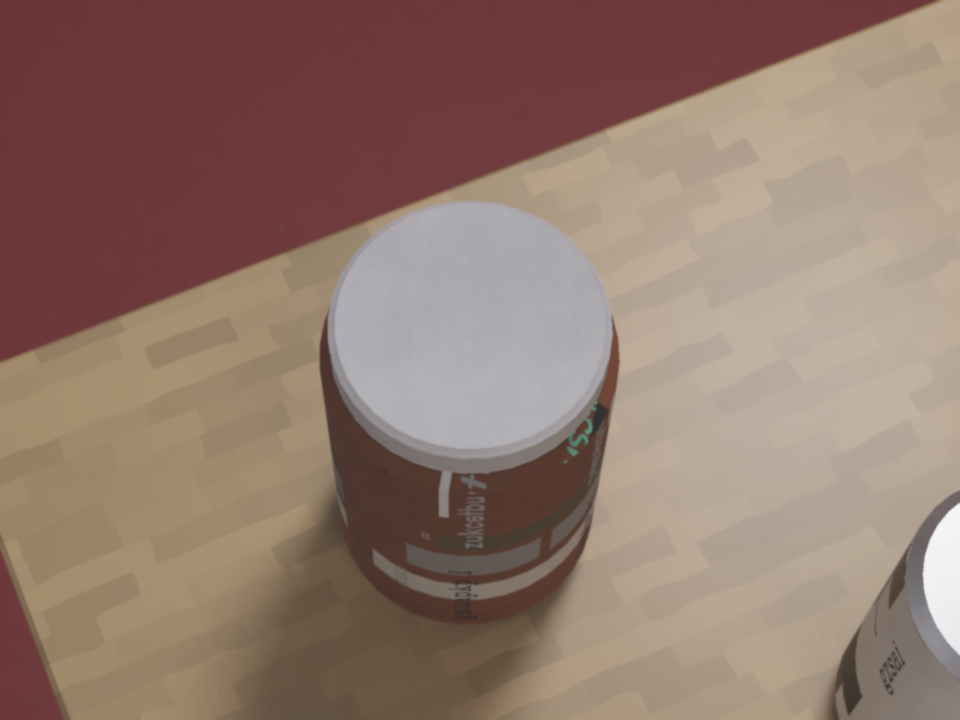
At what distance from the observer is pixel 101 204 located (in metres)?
1.688

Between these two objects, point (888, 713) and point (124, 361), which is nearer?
point (888, 713)

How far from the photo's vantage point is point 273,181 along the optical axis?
1.699 metres

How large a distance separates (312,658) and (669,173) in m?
0.221

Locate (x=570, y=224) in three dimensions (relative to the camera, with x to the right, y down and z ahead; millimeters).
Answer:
(33, -49, 744)

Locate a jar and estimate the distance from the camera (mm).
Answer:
(468,408), 555 mm

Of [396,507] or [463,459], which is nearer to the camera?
[463,459]

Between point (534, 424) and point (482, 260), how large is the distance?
0.168 feet

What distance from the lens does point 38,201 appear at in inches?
66.45

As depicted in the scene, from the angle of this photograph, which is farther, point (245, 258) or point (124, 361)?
point (245, 258)

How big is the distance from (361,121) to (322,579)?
107.2 cm

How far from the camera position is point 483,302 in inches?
22.36

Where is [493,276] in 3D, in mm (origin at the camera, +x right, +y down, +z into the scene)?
(4, -23, 571)

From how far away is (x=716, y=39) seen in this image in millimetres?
1762

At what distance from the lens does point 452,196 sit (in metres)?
0.748

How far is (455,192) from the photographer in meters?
0.748

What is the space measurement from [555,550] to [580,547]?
0.035 m

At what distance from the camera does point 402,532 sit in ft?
1.995
